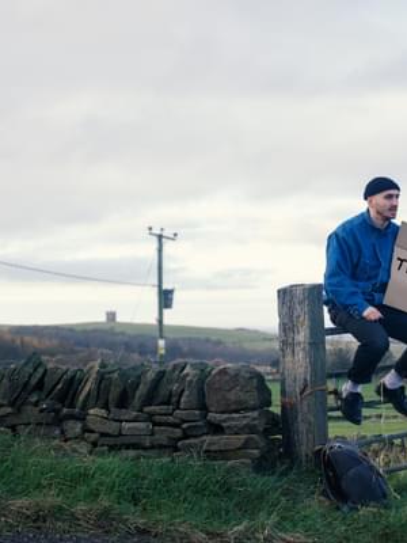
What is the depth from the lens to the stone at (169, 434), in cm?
762.9
